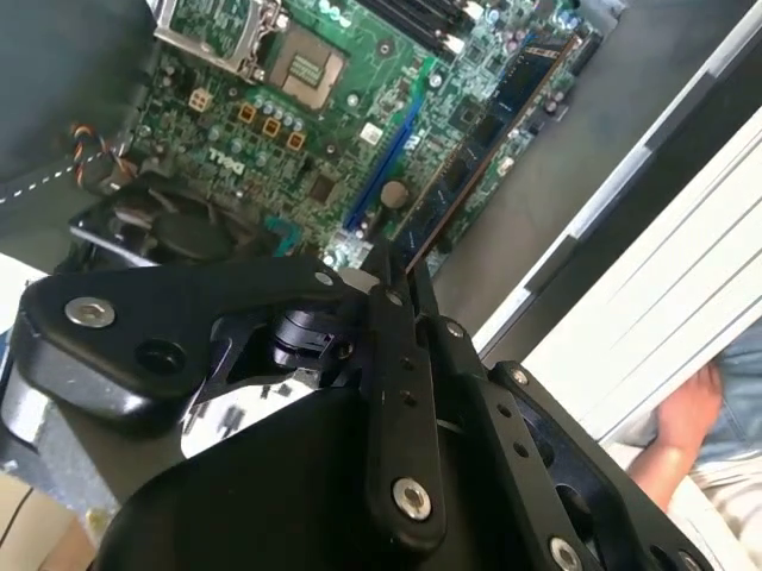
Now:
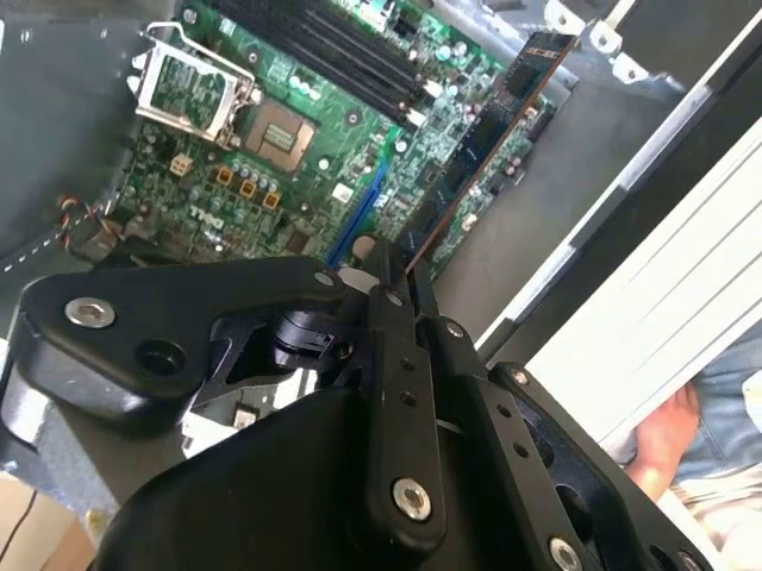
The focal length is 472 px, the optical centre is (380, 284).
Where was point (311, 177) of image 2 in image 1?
[338, 116]
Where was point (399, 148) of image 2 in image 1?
[433, 82]
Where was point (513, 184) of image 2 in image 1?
[555, 122]
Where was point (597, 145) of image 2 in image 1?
[657, 63]
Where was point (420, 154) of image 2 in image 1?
[456, 89]
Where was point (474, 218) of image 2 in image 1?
[510, 161]
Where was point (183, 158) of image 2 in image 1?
[203, 93]
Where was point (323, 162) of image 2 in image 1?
[351, 98]
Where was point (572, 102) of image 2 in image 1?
[618, 32]
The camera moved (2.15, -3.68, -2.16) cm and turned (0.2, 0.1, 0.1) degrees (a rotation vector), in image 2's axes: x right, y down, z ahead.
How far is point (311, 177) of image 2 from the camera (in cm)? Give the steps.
Same point in image 1: (338, 116)
Lens distortion: small
With the camera's turn undone = (338, 116) rotated by (-0.2, -0.1, -0.1) degrees = (337, 118)
Disparity in y = 118 − 177 = -59 px
Pixels from centre = 118 − 284 = -166 px
Depth = (focal length × move down − pixels from centre × move ahead) ÷ disparity = (472 × (-3.68) − (-166) × (-2.16)) ÷ (-59) = (-1736.96 − 358.56) ÷ (-59) = -2095.52 ÷ (-59) = 35.5 cm
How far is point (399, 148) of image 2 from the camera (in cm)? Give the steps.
Same point in image 1: (433, 82)
Lens distortion: small
With the camera's turn undone = (433, 82) rotated by (-0.2, -0.1, -0.1) degrees = (432, 84)
Disparity in y = 84 − 148 = -64 px
Pixels from centre = 84 − 284 = -200 px
Depth = (focal length × move down − pixels from centre × move ahead) ÷ disparity = (472 × (-3.68) − (-200) × (-2.16)) ÷ (-64) = (-1736.96 − 432) ÷ (-64) = -2168.96 ÷ (-64) = 33.9 cm
